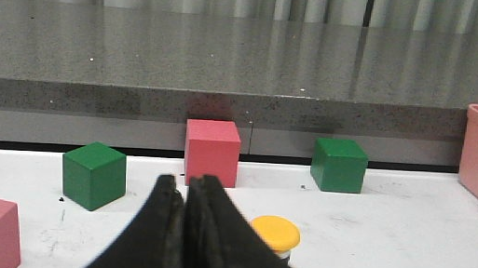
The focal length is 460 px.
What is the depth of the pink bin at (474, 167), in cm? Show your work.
Actual span ≈ 10.9 cm
Opposite edges: (474, 104), (474, 194)
Span in pixels = 194 - 104 = 90 px
Depth = focal length * actual span / span in pixels = 460 * 10.9 / 90 = 55.7 cm
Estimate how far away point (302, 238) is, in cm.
45.4
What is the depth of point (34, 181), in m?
0.513
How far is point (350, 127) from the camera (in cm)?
58.7
